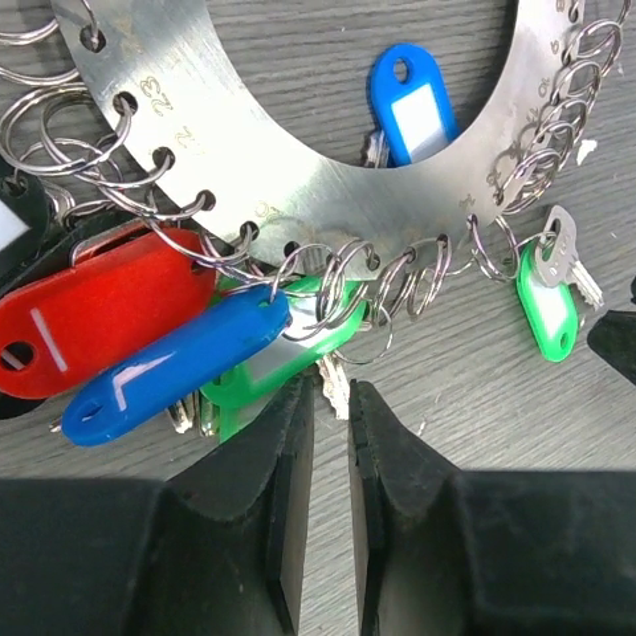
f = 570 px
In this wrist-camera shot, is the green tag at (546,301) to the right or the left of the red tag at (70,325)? right
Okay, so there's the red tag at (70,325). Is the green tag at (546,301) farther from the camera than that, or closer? farther
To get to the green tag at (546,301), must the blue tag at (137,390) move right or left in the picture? right
